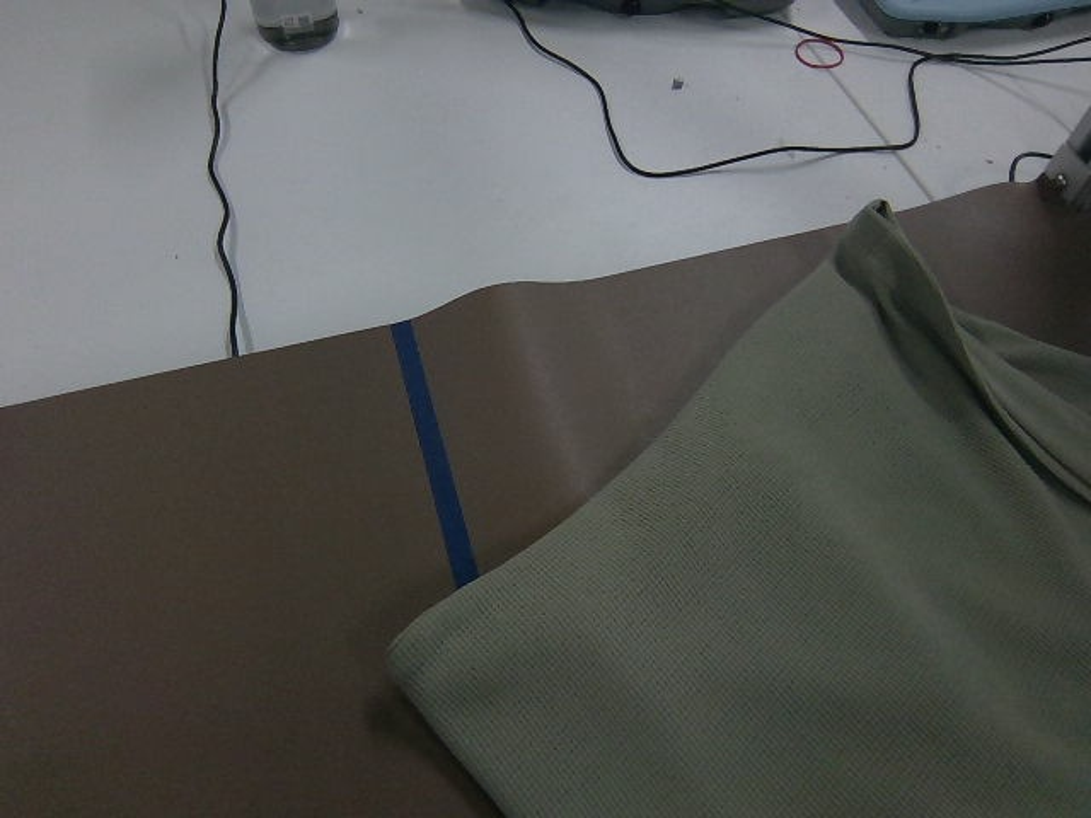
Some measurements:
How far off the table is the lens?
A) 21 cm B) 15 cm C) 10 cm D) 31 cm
D) 31 cm
